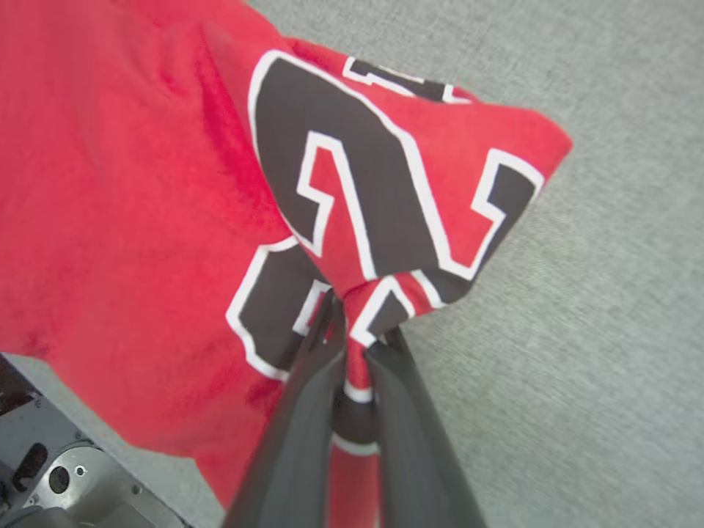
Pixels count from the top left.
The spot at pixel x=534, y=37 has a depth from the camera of thirteen centimetres.
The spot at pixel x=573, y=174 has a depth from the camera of thirteen centimetres.
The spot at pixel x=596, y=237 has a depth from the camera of thirteen centimetres.
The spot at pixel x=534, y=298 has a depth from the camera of thirteen centimetres.
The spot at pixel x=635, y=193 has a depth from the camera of thirteen centimetres.
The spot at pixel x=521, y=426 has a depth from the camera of thirteen centimetres.
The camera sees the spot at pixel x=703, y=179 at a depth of thirteen centimetres.
